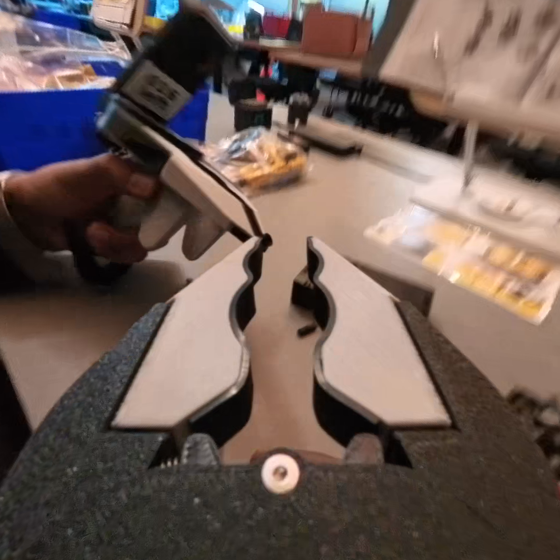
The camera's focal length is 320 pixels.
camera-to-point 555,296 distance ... 30.9 centimeters
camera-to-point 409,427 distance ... 6.3 centimeters
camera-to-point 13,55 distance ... 44.7 centimeters
